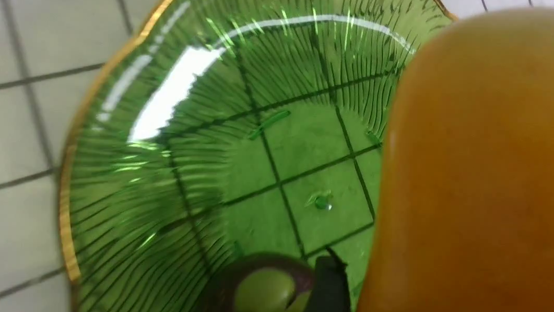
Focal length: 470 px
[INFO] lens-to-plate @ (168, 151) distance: 22.8 cm
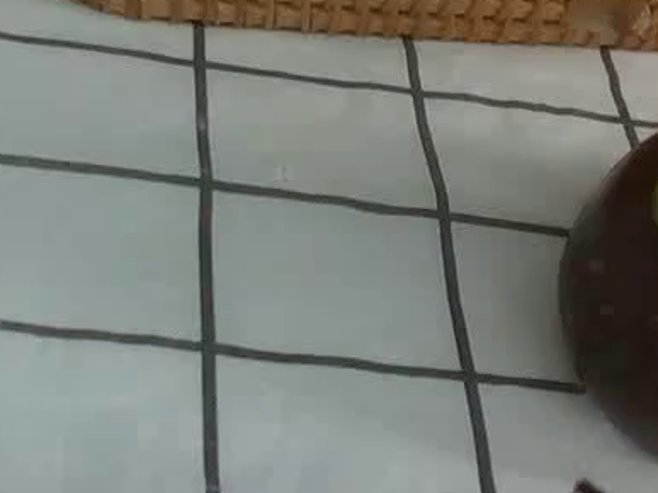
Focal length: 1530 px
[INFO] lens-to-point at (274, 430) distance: 26.7 cm
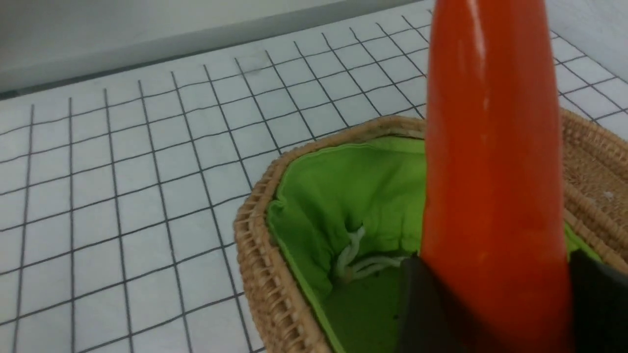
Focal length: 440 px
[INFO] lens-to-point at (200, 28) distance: 64.1 cm
